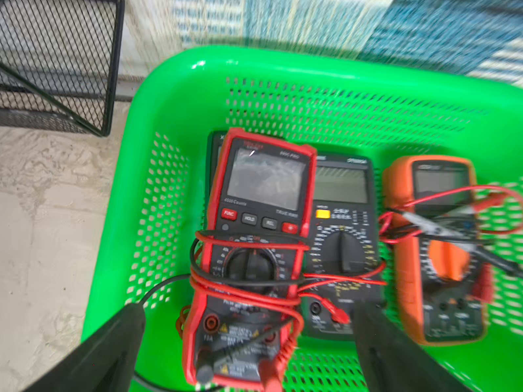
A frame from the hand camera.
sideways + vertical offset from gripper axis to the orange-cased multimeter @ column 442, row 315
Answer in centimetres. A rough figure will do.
17 right, 10 down

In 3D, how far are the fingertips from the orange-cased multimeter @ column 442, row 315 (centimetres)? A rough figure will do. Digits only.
21

